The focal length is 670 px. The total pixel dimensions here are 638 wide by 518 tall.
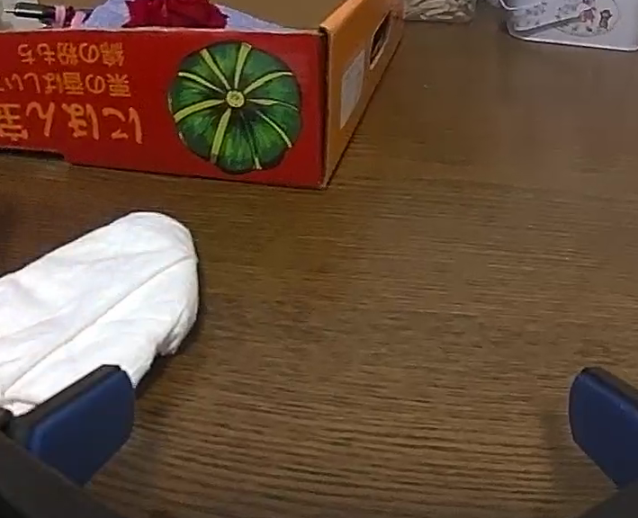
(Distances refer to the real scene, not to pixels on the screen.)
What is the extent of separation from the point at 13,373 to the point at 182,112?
142 millimetres

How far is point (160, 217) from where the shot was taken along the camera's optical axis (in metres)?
0.25

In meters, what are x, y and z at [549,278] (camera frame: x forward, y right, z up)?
(0.233, 0.083, -0.008)

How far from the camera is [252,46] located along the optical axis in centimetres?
25.0

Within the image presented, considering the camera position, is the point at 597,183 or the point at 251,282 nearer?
the point at 251,282

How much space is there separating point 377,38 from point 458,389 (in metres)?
0.22

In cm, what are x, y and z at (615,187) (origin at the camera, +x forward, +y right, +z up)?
(28.4, 13.6, 3.2)

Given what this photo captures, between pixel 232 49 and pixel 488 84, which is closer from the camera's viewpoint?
pixel 232 49

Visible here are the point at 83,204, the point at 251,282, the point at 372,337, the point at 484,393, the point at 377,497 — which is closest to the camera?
the point at 377,497

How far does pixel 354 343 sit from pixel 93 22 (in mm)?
233

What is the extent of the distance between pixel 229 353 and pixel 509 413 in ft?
0.28

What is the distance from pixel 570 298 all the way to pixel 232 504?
0.14 meters

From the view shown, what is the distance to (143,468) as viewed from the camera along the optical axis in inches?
6.68

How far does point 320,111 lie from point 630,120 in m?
0.20

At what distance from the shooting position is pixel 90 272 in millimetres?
217

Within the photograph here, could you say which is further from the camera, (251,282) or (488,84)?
(488,84)

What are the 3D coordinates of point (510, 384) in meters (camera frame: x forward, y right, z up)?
(0.192, 0.057, -0.038)

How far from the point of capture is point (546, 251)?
247mm

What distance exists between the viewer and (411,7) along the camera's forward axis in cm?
48.9

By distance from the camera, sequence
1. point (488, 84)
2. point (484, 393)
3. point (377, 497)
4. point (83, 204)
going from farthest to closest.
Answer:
point (488, 84), point (83, 204), point (484, 393), point (377, 497)

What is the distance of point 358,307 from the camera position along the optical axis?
8.79 inches

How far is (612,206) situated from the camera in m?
0.27

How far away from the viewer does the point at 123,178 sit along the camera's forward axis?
29.8cm
